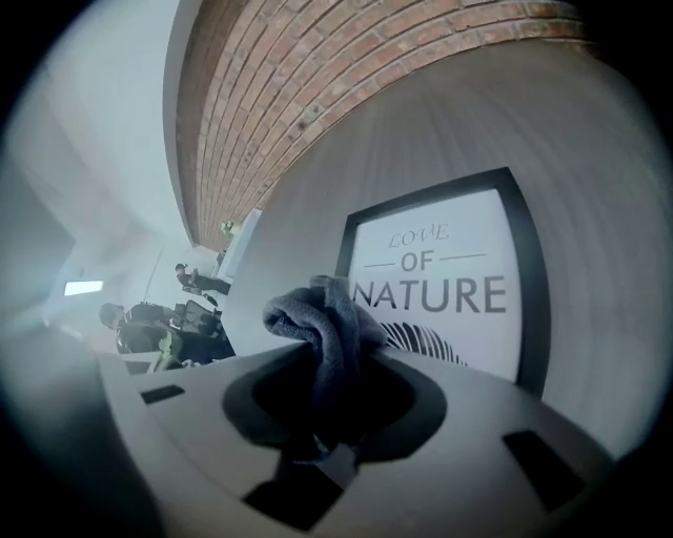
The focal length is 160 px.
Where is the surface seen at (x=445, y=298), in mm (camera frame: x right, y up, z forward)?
(68, -20, 85)

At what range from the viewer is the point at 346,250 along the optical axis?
0.530 ft

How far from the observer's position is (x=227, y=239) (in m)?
2.124

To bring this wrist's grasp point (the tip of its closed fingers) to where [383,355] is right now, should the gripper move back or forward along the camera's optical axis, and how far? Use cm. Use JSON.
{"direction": "back", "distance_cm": 3.2}

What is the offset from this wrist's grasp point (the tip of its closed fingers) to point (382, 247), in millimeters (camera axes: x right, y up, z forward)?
(48, 69, 27)

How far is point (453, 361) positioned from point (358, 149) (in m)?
0.335

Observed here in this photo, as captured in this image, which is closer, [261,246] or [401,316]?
[401,316]

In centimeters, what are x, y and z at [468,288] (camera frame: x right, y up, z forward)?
(7.8, -1.3, 7.6)

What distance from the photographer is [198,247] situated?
306.3 cm

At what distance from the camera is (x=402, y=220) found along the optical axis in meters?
0.128

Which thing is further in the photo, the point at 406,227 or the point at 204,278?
the point at 204,278

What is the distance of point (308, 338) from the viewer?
3.46 inches

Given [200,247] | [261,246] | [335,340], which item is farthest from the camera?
[200,247]

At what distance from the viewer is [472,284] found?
0.075 m

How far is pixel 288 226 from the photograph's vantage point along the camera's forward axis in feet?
1.135

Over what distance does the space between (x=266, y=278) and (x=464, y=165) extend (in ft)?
1.185

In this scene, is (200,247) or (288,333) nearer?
(288,333)

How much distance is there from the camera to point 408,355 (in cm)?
7.3

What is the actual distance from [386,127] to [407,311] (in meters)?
0.306

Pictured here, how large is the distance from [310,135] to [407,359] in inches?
30.62

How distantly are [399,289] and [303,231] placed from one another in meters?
0.211

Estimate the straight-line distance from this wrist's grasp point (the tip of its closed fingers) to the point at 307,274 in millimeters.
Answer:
118

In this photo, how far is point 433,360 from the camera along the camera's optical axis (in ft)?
0.208

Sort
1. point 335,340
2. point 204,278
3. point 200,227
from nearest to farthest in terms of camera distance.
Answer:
point 335,340 < point 200,227 < point 204,278

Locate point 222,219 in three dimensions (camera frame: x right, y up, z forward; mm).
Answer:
(-1250, 522, 1512)

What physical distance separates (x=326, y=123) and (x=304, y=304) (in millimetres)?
698

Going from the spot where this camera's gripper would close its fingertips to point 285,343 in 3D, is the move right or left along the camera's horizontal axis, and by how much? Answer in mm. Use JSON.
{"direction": "left", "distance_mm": 58}
